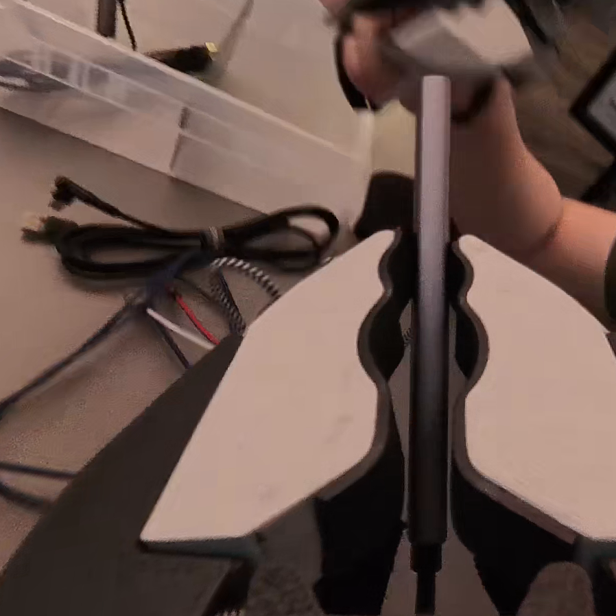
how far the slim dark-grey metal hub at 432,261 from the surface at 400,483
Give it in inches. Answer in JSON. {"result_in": 2.0}
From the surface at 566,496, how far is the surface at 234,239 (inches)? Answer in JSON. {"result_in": 16.0}
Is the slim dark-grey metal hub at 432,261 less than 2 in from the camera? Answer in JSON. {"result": false}
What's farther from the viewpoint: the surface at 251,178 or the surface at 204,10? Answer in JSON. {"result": "surface at 204,10"}
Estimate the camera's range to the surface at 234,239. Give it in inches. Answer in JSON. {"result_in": 17.9}
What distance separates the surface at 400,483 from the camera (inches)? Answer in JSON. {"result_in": 3.5}
